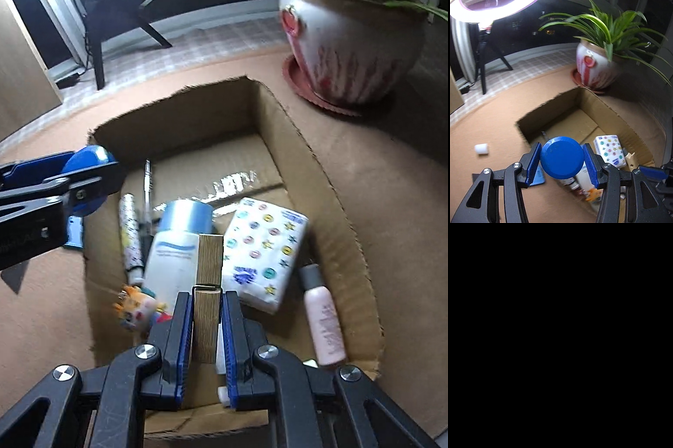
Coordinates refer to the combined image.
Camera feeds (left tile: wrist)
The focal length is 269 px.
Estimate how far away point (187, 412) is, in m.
0.16
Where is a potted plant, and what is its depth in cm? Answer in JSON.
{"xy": [348, 46], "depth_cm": 16.7}
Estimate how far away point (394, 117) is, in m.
0.25
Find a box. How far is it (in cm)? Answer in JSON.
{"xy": [314, 165], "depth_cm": 17.1}
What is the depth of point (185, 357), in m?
0.08
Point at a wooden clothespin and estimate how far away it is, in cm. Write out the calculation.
Pixel: (208, 272)
Opposite edges: (194, 298), (220, 299)
Size in pixels = √((220 - 194)² + (299 - 298)²) = 26 px
True size ≈ 1.1 cm
Distance = focal length · true size / size in pixels = 269 · 1.1 / 26 = 11.4 cm
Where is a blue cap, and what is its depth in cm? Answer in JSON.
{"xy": [187, 217], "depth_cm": 20.5}
